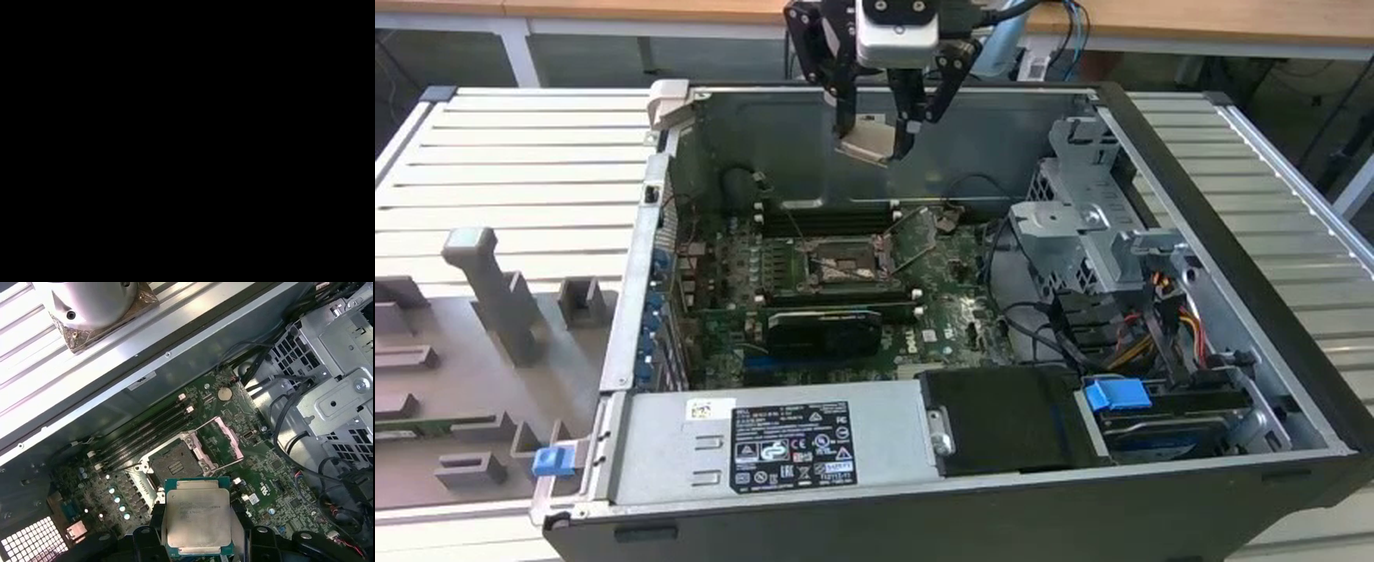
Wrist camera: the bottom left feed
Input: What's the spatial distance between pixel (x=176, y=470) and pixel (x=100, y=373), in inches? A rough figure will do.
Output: Straight line: 7 inches.
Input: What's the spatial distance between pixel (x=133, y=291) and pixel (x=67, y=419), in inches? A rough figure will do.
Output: Straight line: 10 inches.
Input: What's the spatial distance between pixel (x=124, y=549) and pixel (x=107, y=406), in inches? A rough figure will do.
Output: Straight line: 6 inches.
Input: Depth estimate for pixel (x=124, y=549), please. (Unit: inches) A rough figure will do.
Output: Maybe 4 inches.
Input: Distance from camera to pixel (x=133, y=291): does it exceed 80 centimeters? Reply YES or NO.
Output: NO
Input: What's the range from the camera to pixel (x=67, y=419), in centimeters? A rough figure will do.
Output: 18 centimeters or so.
